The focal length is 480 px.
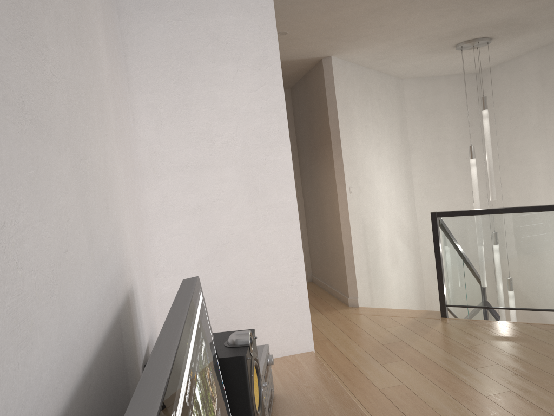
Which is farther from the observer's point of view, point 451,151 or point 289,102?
point 451,151

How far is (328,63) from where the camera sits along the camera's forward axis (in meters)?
5.09

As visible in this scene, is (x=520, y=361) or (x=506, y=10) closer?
(x=520, y=361)

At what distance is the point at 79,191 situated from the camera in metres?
0.69

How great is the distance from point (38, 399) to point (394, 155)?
6.33 metres

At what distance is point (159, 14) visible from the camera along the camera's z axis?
1831mm

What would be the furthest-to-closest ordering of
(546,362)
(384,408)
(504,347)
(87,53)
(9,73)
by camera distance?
1. (504,347)
2. (546,362)
3. (384,408)
4. (87,53)
5. (9,73)

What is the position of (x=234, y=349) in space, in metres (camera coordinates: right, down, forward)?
(-0.10, 0.34, 1.17)

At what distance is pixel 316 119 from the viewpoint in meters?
5.59

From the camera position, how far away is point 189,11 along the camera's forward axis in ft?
6.08

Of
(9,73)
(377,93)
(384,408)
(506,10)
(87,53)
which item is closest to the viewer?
(9,73)

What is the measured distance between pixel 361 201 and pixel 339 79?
1.36m

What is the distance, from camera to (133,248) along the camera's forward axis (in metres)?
1.28

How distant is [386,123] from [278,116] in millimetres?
4603

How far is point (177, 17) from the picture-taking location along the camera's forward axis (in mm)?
1845

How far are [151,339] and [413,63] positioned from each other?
539cm

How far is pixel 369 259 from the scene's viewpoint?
18.1 ft

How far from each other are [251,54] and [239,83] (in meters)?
0.13

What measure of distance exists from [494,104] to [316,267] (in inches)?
137

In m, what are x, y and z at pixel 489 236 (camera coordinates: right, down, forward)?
(1.88, 0.25, 4.24)

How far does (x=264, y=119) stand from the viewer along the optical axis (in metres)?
1.93

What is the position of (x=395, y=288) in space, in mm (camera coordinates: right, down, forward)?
(1511, 1034, 6131)

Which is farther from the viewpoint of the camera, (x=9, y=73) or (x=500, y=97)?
(x=500, y=97)
